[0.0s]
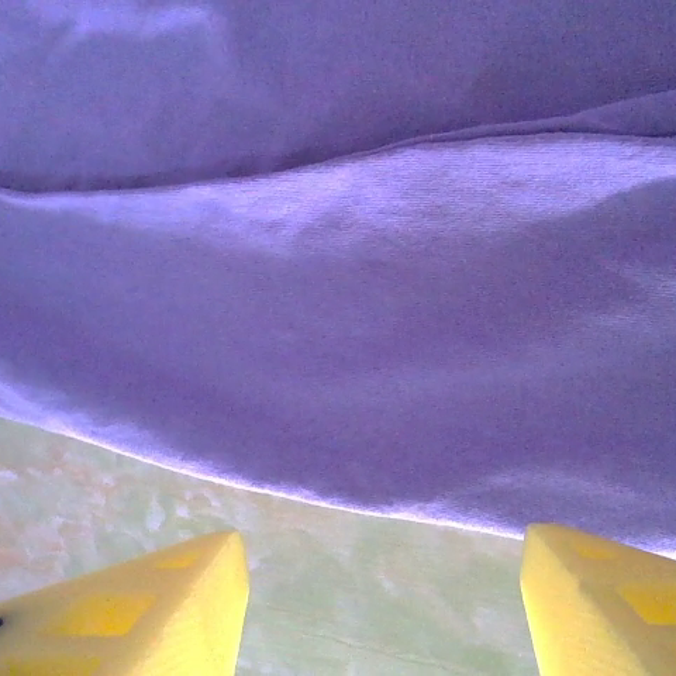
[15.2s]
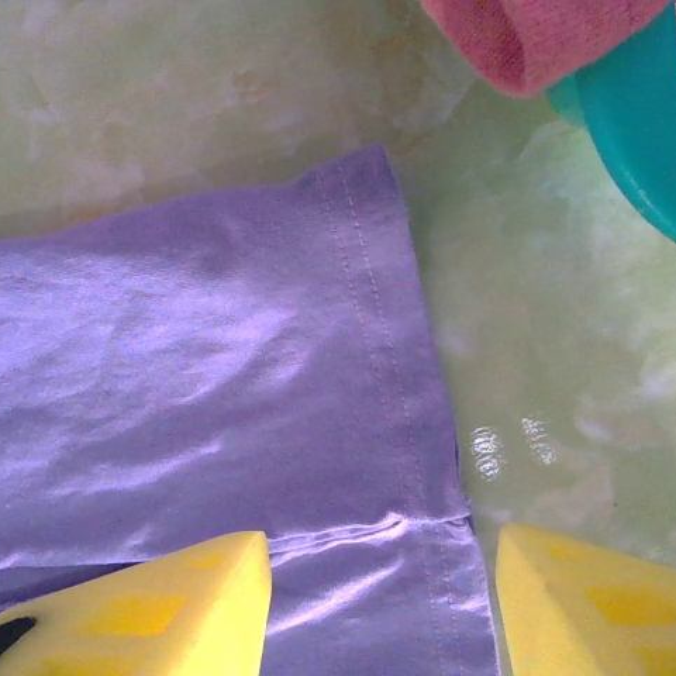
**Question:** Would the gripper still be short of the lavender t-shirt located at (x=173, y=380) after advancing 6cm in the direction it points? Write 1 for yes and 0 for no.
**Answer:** 1

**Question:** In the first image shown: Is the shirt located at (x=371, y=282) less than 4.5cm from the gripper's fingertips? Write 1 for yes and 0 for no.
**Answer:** 0

